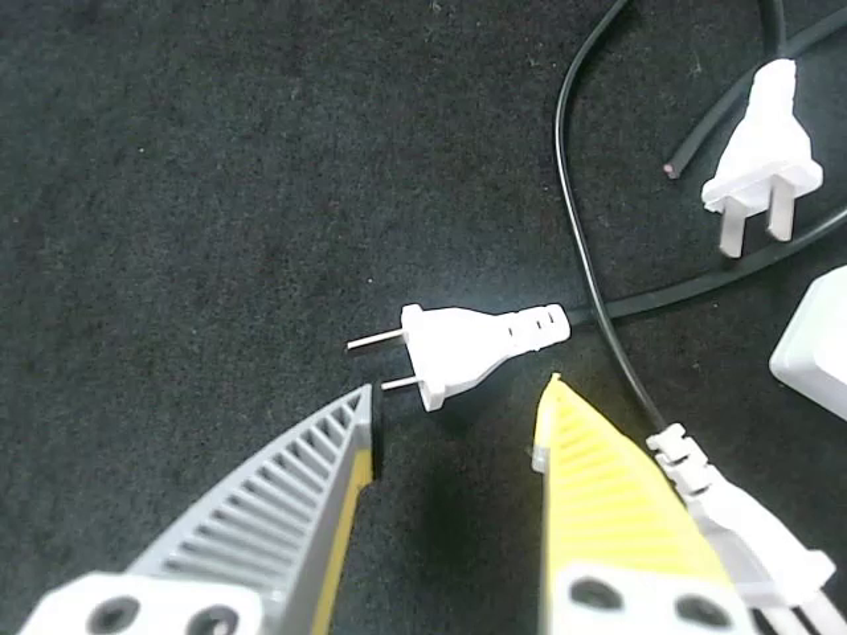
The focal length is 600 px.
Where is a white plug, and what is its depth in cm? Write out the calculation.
Pixel: (769, 168)
Edge pixels: (728, 143), (819, 185)
Span in the image = √((819 − 728)² + (185 − 143)²) = 100 px
Actual span ≈ 2.3 cm
Distance from the camera = focal length × actual span ÷ span in the image = 600 × 2.3 ÷ 100 = 13.8 cm
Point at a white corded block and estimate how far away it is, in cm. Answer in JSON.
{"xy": [810, 356], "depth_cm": 13.0}
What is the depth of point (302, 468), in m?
0.100
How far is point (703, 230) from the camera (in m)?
0.154
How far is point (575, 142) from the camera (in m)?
0.161
